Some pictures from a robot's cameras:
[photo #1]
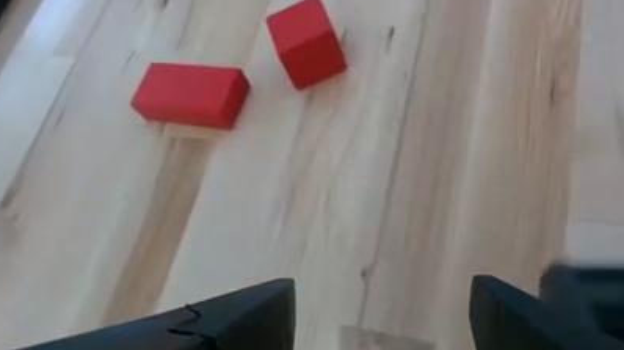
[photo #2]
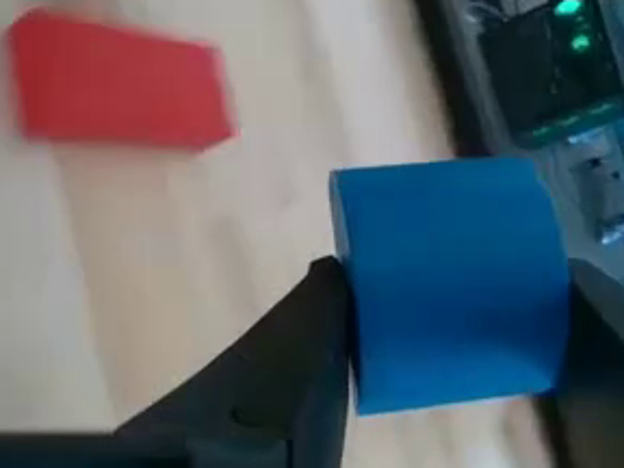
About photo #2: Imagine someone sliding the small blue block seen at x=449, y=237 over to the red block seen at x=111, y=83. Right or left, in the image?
left
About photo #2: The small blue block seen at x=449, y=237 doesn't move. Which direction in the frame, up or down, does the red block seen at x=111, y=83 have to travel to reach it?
down
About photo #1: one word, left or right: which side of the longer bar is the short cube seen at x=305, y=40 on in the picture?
right
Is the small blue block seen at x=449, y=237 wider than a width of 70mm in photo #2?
no
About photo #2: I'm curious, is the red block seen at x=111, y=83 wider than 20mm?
yes
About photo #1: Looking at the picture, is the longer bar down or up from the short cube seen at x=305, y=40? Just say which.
down
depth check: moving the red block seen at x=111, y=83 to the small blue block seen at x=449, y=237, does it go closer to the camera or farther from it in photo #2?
closer
